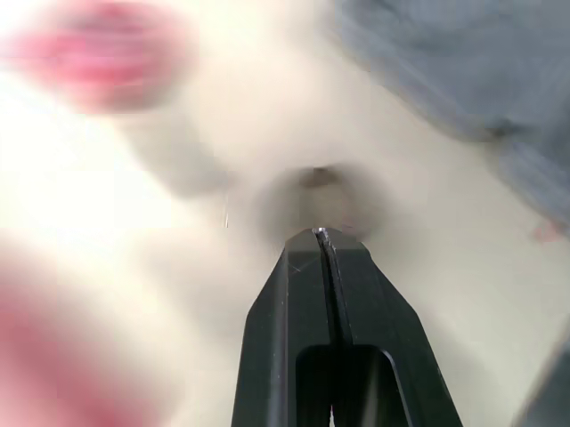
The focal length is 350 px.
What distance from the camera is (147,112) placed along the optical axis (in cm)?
18.6

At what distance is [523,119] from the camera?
0.20 meters

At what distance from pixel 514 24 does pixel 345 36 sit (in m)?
0.12

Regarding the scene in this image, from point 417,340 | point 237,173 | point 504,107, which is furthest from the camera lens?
point 504,107

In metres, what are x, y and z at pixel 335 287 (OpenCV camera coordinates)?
(0.009, 0.015, 0.067)

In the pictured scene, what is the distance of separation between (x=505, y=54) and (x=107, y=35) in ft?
0.81

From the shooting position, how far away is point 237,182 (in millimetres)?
175

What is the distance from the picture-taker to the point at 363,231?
0.546ft

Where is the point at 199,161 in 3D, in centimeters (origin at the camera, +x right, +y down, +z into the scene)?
(-4.5, -2.6, 17.9)

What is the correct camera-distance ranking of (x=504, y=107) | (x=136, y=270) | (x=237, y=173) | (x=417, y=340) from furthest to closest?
(x=504, y=107) > (x=237, y=173) > (x=136, y=270) > (x=417, y=340)

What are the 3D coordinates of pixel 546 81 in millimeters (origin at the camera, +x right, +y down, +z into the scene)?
(159, -80, 212)

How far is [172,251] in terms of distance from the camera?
15.8 centimetres

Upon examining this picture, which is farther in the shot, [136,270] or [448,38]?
[448,38]

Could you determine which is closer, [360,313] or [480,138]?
[360,313]

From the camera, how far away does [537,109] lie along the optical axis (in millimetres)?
197

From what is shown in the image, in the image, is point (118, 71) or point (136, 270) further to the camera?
point (118, 71)

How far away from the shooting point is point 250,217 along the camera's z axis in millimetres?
168

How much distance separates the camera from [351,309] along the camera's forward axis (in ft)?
0.20

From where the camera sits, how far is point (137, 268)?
6.04 inches

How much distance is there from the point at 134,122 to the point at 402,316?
17.1cm

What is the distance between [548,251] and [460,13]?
16.3 cm

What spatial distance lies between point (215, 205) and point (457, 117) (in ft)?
0.47
